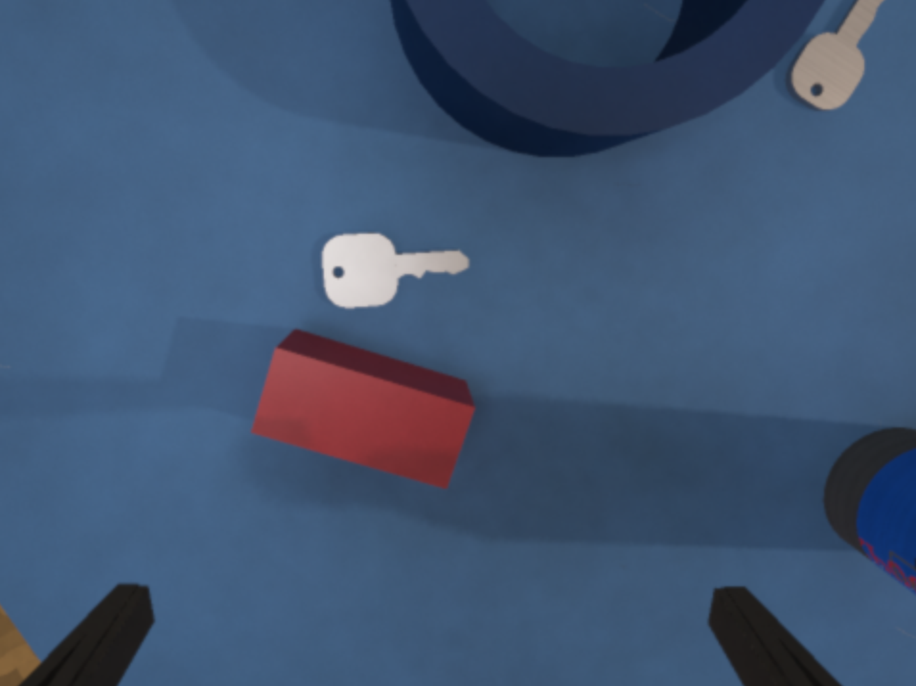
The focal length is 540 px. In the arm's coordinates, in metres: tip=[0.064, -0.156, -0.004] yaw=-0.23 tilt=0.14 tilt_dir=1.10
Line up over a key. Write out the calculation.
Key: at (376, 269)
Spot straight below the gripper: (423, 457)
Gap right in the picture: about -0.015 m
Gap up in the picture: about 0.054 m
Picture right, in the arm's axes = (cos(yaw), sin(yaw)) = (cos(-0.23), sin(-0.23)) = (0.974, -0.228)
Picture up, in the arm's axes = (-sin(yaw), cos(yaw)) = (0.228, 0.974)
Move = gap right * picture right + gap up * picture up = -0.015 * (0.974, -0.228) + 0.054 * (0.228, 0.974) = (-0.002, 0.056) m
Goal = tip + move = (0.064, -0.156) + (-0.002, 0.056) = (0.062, -0.100) m
Distance to move = sqrt((-0.002)^2 + 0.056^2) = 0.056 m
Lined up before the move (within 0.02 m)? 0.056 >= 0.02, so no
